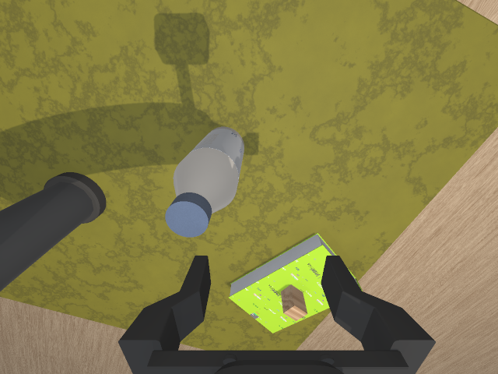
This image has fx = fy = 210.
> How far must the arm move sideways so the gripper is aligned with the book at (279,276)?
right: 1.8 in
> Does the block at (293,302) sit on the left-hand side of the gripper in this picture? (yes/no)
no
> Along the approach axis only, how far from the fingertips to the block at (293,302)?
5.8 in
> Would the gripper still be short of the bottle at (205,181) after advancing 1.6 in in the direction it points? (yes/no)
yes
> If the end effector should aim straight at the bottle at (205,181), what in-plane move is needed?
left: 1.8 in; up: 1.2 in
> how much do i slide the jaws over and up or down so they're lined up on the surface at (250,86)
left: 0.3 in; up: 3.8 in
